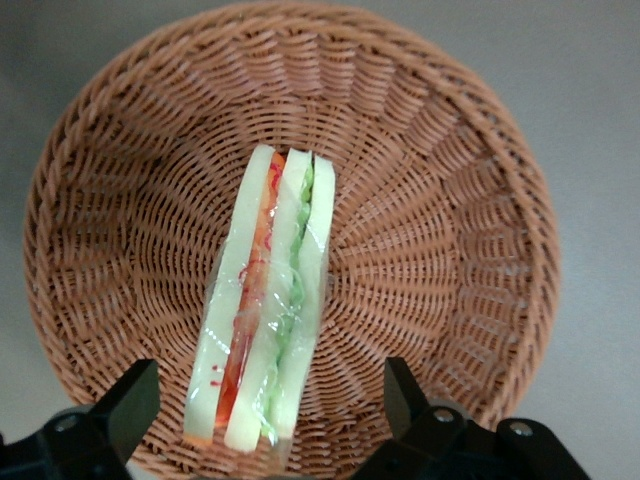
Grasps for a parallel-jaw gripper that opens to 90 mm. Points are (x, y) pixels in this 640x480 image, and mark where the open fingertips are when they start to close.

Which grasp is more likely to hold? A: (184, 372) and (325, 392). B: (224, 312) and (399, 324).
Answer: A

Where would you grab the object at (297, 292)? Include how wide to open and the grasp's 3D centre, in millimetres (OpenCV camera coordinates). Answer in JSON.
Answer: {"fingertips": [[165, 339], [347, 359]], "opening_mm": 79, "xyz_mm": [-29, 45, 165]}

